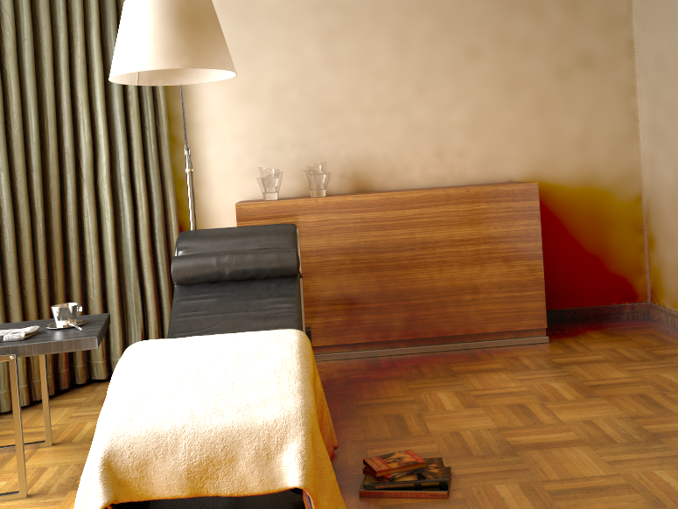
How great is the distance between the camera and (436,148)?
465 centimetres

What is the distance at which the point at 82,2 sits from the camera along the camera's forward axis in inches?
155

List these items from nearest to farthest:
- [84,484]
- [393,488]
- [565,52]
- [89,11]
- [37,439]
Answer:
[84,484]
[393,488]
[37,439]
[89,11]
[565,52]

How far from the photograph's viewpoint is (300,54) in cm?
455

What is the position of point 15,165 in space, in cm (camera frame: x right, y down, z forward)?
(-156, -43, 371)

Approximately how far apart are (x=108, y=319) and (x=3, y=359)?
20.6 inches

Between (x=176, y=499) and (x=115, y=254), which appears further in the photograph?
(x=115, y=254)

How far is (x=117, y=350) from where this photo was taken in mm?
4170

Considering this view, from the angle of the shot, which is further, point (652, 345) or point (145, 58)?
point (652, 345)

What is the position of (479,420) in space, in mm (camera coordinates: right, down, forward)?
(565, 661, 3164)

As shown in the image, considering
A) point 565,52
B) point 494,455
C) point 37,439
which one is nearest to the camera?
point 494,455

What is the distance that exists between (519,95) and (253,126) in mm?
1624

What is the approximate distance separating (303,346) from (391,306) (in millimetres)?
1822

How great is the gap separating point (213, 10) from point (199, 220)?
2085mm

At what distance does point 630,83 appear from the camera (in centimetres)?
466

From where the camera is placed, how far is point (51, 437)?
10.5 ft

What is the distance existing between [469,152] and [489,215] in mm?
570

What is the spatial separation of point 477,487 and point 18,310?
7.70 ft

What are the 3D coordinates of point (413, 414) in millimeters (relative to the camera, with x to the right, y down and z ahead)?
(311, 663, 3297)

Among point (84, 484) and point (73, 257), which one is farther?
point (73, 257)

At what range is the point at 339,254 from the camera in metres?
4.24

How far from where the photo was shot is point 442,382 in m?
3.73

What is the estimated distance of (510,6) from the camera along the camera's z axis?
458 centimetres
